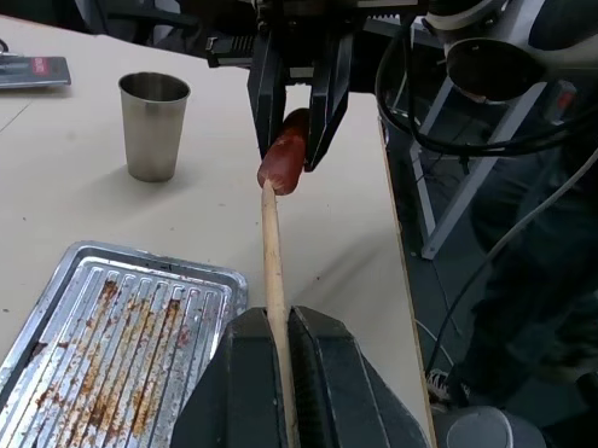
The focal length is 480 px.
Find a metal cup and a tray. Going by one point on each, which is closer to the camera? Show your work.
Metal cup: at (155, 124), depth ≈ 41.2 cm
Tray: at (87, 397), depth ≈ 28.8 cm
Comparison: 28.8 < 41.2
Closer: tray
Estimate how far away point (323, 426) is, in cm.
6.4
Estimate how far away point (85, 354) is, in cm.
31.0
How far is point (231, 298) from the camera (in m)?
0.368
